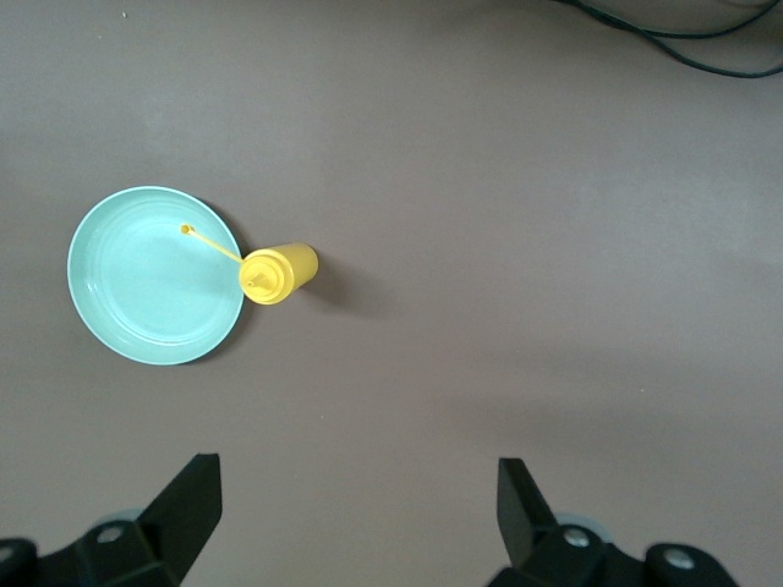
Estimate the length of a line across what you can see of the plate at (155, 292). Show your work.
True size ~ 19.9 cm
Opposite edges: (155, 186), (155, 363)
Apparent size = 363 - 186 = 177 px
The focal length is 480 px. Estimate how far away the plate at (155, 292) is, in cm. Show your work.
Distance from the camera = focal length * true size / apparent size = 480 * 19.9 / 177 = 54.0 cm
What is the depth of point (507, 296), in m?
0.540
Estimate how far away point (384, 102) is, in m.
0.514
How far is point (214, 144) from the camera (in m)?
0.523
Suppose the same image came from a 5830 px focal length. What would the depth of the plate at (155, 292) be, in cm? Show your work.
Distance from the camera = focal length * true size / apparent size = 5830 * 19.9 / 177 = 655.5 cm
